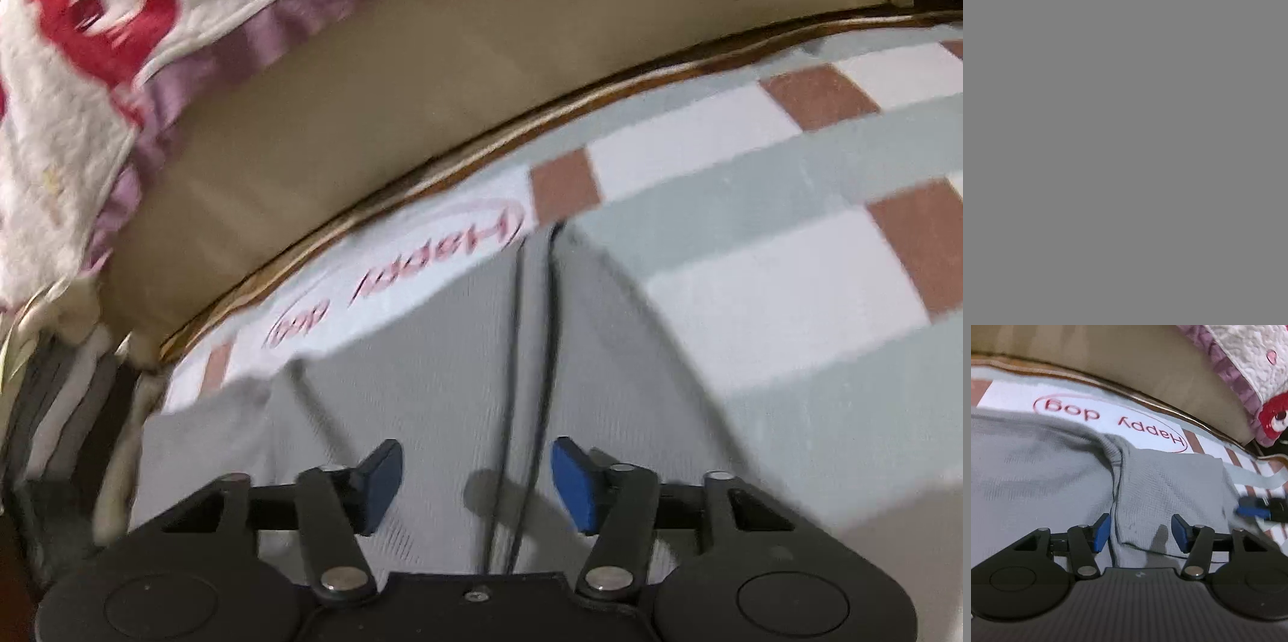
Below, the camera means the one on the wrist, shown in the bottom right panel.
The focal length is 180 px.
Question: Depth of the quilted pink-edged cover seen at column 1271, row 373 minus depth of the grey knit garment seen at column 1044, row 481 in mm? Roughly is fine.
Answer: 130

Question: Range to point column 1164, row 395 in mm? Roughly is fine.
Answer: 378

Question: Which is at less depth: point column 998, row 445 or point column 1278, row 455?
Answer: point column 998, row 445

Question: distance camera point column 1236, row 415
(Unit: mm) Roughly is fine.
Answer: 451

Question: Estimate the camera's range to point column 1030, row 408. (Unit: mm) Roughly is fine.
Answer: 191

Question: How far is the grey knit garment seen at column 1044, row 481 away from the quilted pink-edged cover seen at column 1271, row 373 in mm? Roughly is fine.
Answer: 512

